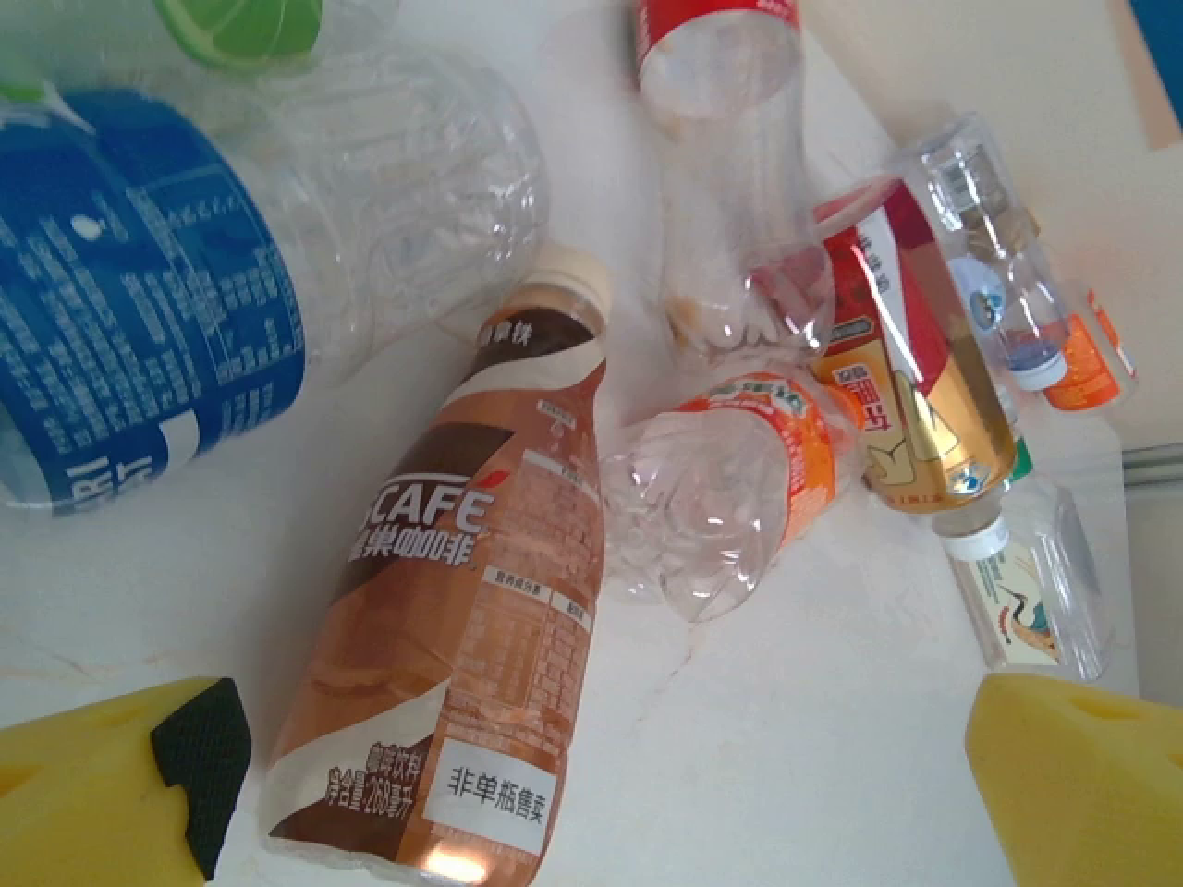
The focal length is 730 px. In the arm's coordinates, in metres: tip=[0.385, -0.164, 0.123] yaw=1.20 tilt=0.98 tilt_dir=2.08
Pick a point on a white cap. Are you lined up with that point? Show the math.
White cap: at (984, 544)
Going straight down, the gripper lands at: (404, 690)
Gap right in the image ≈ 0.302 m
Gap up in the image ≈ 0.046 m
Image right, in the arm's axes = (cos(yaw), sin(yaw)) = (cos(1.20), sin(1.20)) = (0.362, 0.932)
Image up, in the arm's axes = (-sin(yaw), cos(yaw)) = (-0.932, 0.362)
Move = gap right × image right + gap up × image up = 0.302 × (0.362, 0.932) + 0.046 × (-0.932, 0.362) = (0.066, 0.298) m
Target = tip + move = (0.385, -0.164) + (0.066, 0.298) = (0.451, 0.134) m
Distance to move = √(0.066² + 0.298²) = 0.305 m
Lined up (within 0.02 m)? 0.305 ≥ 0.02, so no
